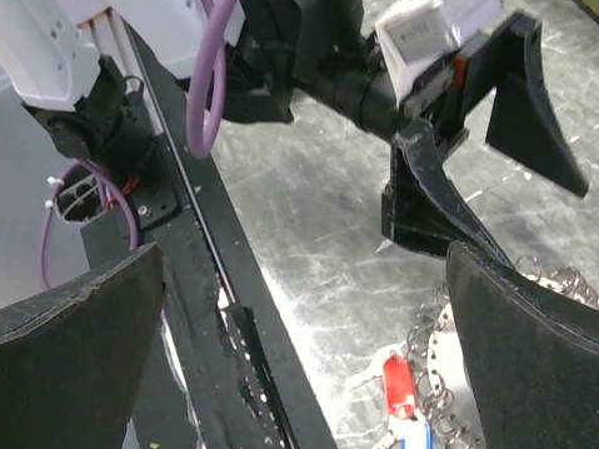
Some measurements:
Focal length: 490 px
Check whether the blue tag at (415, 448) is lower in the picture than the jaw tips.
Yes
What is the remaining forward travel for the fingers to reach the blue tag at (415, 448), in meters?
0.006 m
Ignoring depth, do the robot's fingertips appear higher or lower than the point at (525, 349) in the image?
Higher
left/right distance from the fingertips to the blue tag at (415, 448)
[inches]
Right: 3.0 in
